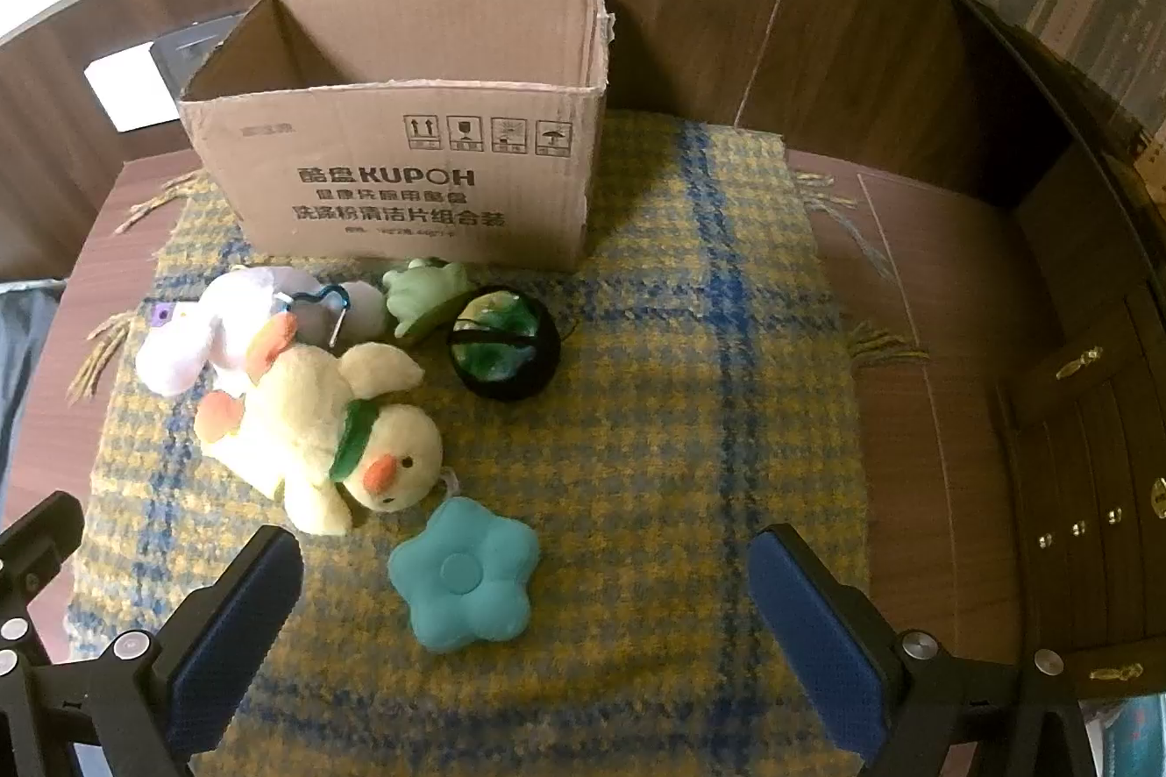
Question: Looking at the picture, what's the actual width of the green frog toy located at 425,293? Answer in inches. Round it.
Answer: About 2 in across.

Question: Along the viewing direction, how far away is the yellow-blue plaid mat located at 649,431? Answer in inches. Round it.
Answer: 12 in or so.

Question: The black-green ball located at 503,342 from the open cardboard box located at 412,175, distance? Answer in inches. Round it.
Answer: Looks like 4 in.

Question: Which one is less deep in the scene, the black-green ball located at 503,342 or the teal flower cushion located at 469,582?
Answer: The teal flower cushion, I think.

